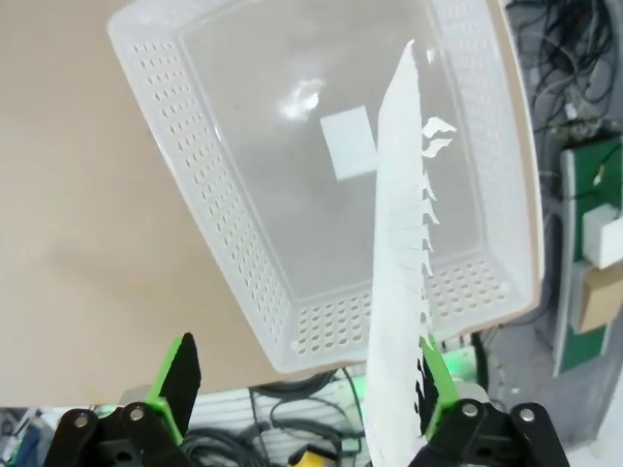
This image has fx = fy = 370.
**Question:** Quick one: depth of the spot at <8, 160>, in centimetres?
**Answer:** 30 cm.

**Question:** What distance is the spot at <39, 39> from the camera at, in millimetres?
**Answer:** 244 mm.

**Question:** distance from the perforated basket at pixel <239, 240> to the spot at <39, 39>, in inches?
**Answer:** 11 in.

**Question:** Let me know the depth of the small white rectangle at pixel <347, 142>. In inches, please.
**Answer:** 11 in.

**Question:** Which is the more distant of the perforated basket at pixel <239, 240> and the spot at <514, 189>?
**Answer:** The perforated basket at pixel <239, 240>.

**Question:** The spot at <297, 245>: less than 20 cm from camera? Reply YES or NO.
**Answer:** NO.

